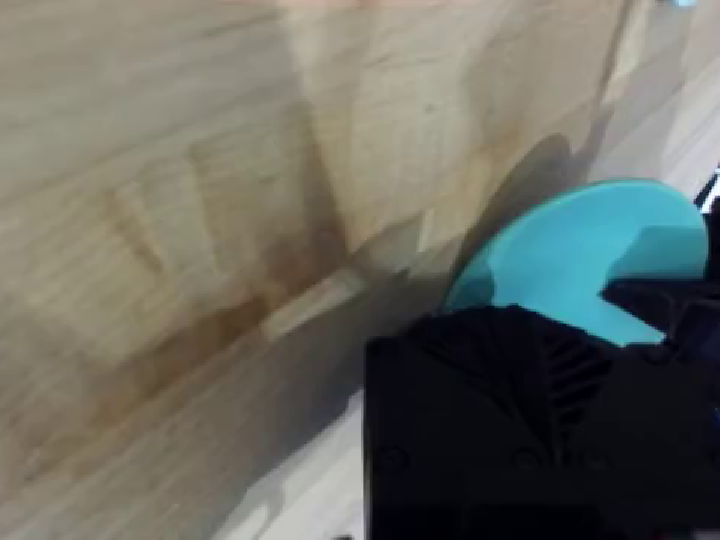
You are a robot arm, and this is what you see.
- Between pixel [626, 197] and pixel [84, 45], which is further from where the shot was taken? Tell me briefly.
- pixel [626, 197]
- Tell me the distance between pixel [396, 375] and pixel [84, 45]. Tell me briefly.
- Somewhere around 11.1 centimeters.
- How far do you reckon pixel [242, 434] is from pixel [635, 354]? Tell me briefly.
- I get 11.4 centimeters.
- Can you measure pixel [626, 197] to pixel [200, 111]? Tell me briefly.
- Approximately 15.9 centimeters.
